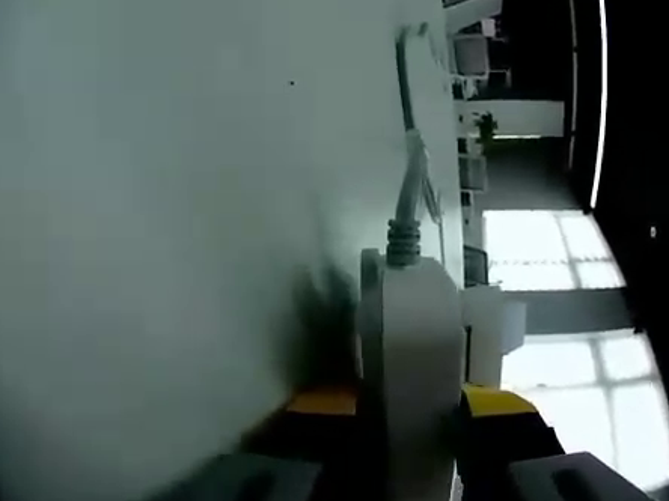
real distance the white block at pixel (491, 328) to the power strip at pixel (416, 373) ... 102.0 cm.
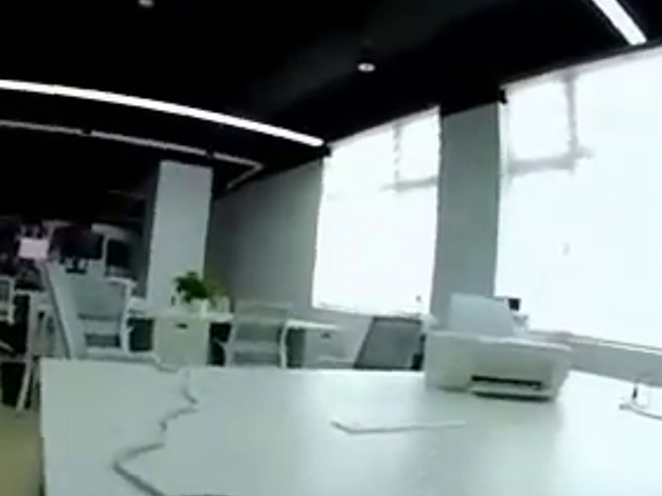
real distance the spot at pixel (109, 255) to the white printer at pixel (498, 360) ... 498.7 cm.
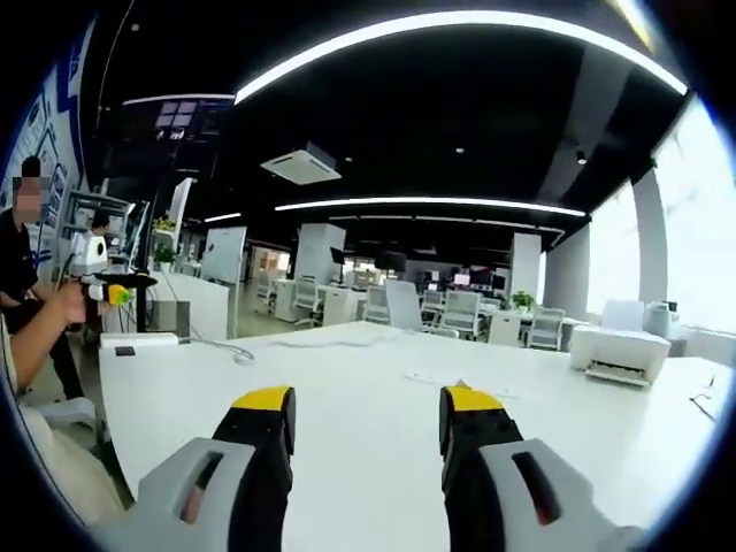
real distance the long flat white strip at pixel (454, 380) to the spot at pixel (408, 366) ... 14.0 cm.
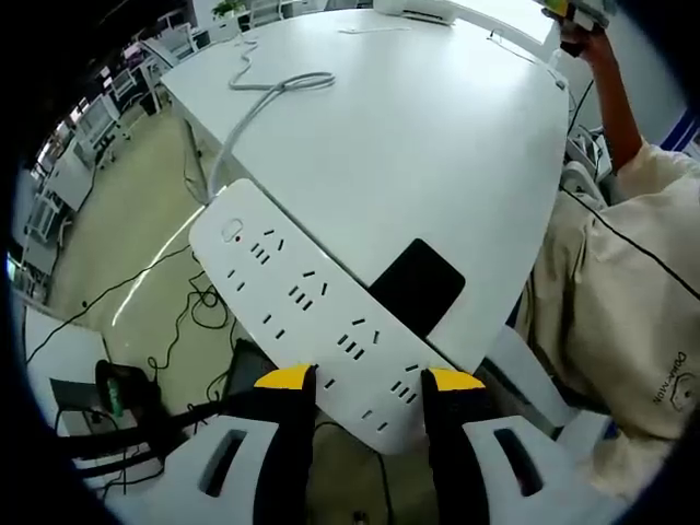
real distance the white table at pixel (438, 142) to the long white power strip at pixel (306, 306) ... 20.0 cm.
